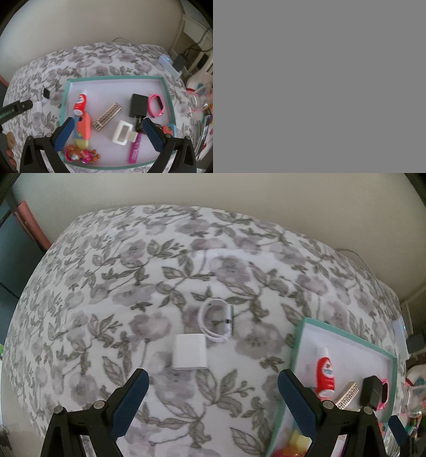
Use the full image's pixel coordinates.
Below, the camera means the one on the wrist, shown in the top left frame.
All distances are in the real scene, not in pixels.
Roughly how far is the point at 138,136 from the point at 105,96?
137 millimetres

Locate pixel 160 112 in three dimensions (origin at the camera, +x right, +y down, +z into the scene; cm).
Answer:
(14.0, 5.0, 18.4)

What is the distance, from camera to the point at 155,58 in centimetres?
29.8

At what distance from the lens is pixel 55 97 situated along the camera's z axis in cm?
23.7

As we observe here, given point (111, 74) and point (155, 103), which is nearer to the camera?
point (155, 103)

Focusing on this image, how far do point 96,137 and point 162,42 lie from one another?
0.576 metres

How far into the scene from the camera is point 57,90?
24.7 centimetres

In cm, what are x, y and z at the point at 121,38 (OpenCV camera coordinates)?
(7.2, -29.0, 35.7)

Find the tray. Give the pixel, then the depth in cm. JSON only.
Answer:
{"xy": [114, 78], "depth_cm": 22.6}

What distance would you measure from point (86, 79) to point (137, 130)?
0.189 metres

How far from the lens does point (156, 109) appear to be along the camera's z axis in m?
0.200

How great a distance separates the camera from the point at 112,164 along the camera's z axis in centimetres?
14.6

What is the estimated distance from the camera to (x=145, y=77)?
222mm

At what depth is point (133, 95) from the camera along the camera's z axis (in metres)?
0.192

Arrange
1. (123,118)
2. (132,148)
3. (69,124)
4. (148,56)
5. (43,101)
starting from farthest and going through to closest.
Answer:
(148,56)
(43,101)
(123,118)
(132,148)
(69,124)

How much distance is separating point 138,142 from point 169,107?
0.436 feet

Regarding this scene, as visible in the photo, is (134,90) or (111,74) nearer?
(134,90)

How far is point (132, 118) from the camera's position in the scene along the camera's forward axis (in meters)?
0.196
